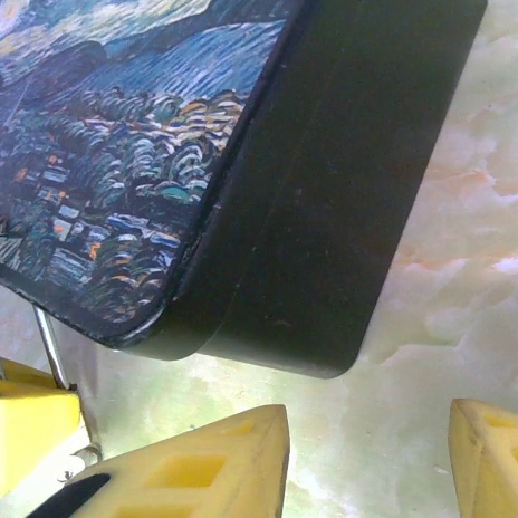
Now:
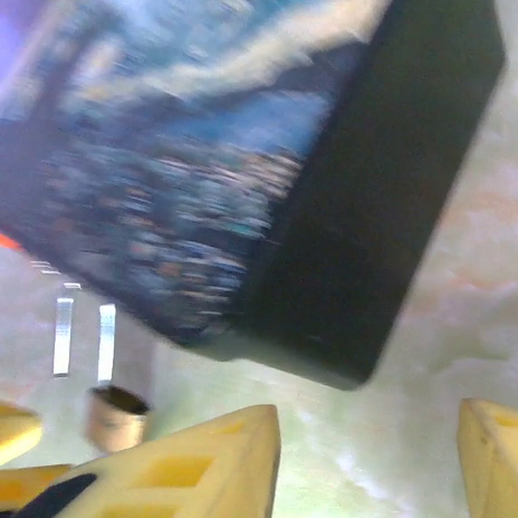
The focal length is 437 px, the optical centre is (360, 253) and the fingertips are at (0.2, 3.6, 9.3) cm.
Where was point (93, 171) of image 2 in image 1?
[3, 138]
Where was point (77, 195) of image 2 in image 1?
out of view
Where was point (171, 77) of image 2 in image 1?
[88, 19]
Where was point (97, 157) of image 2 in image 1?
[7, 123]
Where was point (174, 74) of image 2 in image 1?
[92, 14]
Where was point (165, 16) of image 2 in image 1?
out of view
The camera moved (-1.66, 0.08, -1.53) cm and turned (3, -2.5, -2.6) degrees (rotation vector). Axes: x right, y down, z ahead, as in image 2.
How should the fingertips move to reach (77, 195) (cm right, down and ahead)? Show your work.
Match in image 1: out of view, so can't triangulate
Depth by eye ~ 15.9 cm
Right of the camera = (x - centre x) * depth / focal length = (77 - 360) * 15.9 / 437 = -10.3 cm
Down from the camera = (y - centre y) * depth / focal length = (195 - 253) * 15.9 / 437 = -2.1 cm
Offset = (right, down, depth) - fingertips = (-10.3, -2.1, 15.9) - (0.2, 3.6, 9.3) = (-10.5, -5.7, 6.6) cm
Between the fingers? no
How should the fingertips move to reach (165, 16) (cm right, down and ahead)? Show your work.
Match in image 1: out of view, so can't triangulate
Depth by eye ~ 18.9 cm
Right of the camera ~ -8.6 cm
Down from the camera ~ -10.4 cm
Offset = (right, down, depth) - fingertips = (-8.6, -10.4, 18.9) - (0.2, 3.6, 9.3) = (-8.8, -14.0, 9.6) cm
Between the fingers? no
